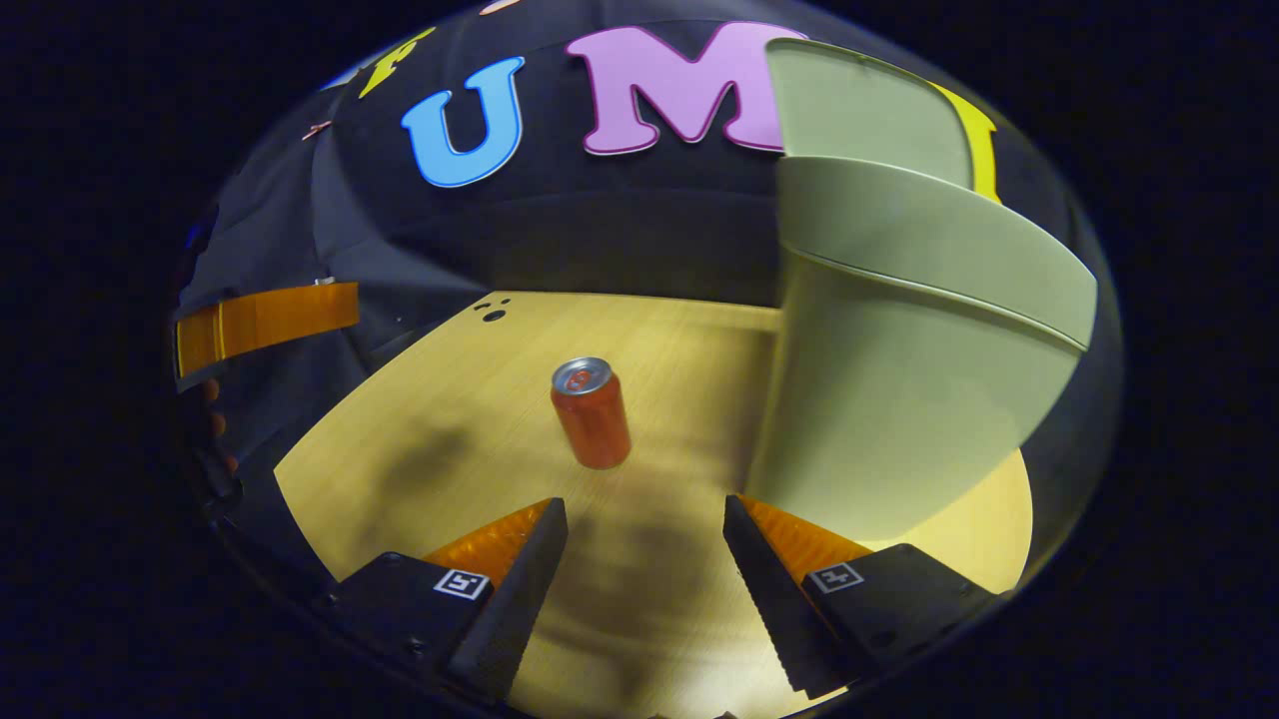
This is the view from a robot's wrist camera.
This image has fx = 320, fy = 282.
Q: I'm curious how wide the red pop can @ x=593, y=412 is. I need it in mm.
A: 59
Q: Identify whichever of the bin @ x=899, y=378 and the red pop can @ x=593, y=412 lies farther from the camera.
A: red pop can
